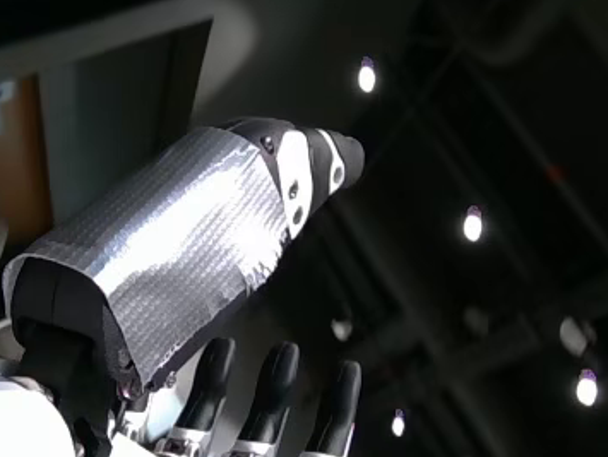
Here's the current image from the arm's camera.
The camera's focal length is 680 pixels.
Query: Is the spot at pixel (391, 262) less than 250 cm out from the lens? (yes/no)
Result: No.
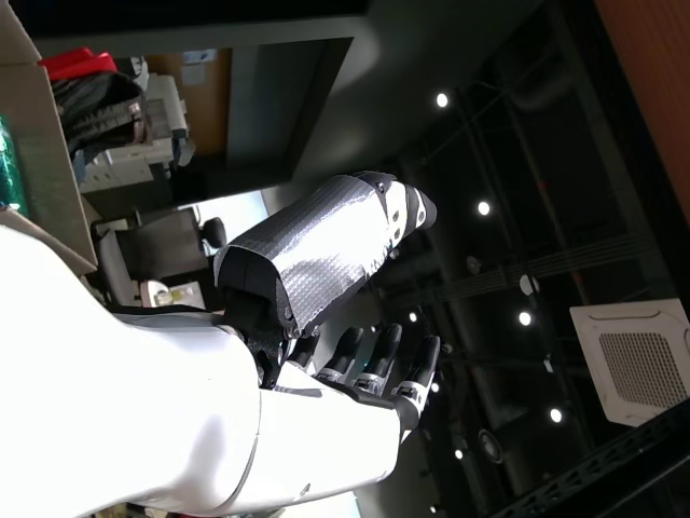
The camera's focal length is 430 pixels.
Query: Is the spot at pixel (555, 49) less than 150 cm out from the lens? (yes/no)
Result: No.
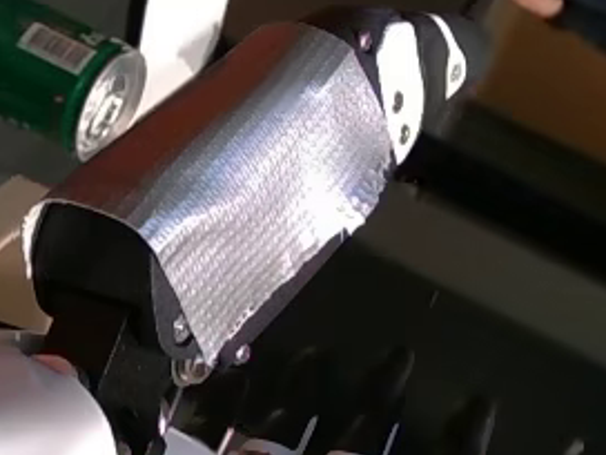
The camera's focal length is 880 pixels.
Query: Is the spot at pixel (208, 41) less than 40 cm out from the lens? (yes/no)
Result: No.
